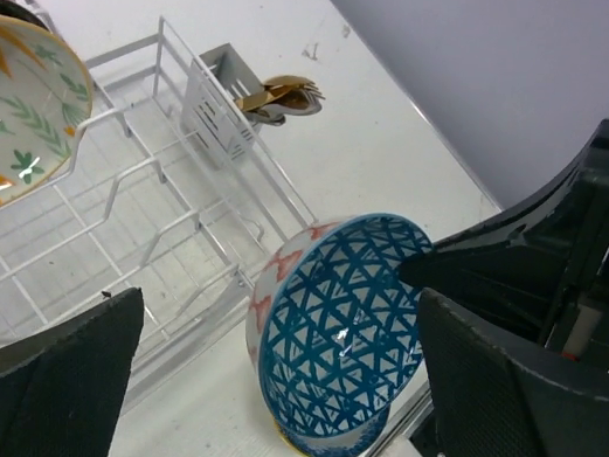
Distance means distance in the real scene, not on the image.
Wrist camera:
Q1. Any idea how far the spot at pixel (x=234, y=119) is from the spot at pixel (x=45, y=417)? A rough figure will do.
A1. Approx. 15in.

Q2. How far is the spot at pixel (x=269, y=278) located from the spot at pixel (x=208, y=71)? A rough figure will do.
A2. Approx. 11in.

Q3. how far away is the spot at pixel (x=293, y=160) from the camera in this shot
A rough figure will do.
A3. Approx. 23in.

